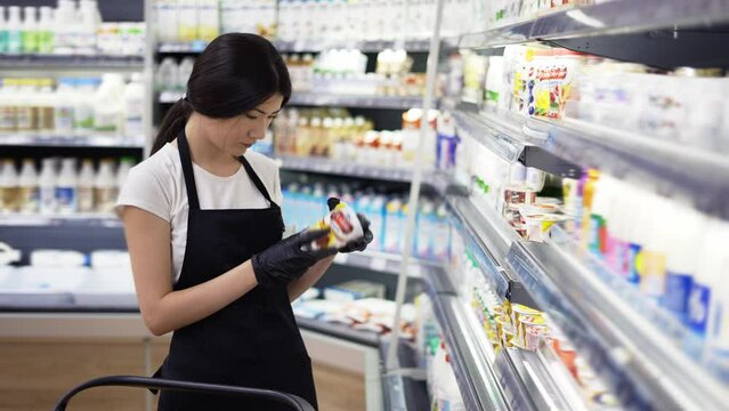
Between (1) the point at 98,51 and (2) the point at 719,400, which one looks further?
(1) the point at 98,51

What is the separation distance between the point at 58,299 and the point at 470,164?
222cm

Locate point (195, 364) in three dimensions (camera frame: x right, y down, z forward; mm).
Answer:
(-417, 393, 2070)

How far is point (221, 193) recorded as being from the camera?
2105mm

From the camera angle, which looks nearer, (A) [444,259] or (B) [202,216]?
(B) [202,216]

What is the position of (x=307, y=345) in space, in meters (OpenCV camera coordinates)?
(-0.26, 0.64, 3.86)

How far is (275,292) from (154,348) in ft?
6.41

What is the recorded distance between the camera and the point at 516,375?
183cm

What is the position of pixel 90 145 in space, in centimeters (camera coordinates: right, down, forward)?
(-146, -32, 446)

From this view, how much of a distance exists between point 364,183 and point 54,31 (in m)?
1.80

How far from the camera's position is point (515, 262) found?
1.80 m

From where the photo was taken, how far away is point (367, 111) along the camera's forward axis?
15.0ft

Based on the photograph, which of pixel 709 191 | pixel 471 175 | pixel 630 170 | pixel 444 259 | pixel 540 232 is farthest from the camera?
pixel 444 259

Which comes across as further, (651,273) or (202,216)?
(202,216)

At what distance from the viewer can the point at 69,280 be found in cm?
430

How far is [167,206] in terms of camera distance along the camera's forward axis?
2.01m

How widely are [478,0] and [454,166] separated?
0.70m

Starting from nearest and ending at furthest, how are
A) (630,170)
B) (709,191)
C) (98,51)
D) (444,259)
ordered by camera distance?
(709,191)
(630,170)
(444,259)
(98,51)

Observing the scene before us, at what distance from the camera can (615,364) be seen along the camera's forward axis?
3.48 ft

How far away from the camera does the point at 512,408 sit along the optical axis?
173 centimetres

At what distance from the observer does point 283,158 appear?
4.30 meters

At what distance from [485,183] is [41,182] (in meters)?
2.75

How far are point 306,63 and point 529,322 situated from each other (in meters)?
2.60
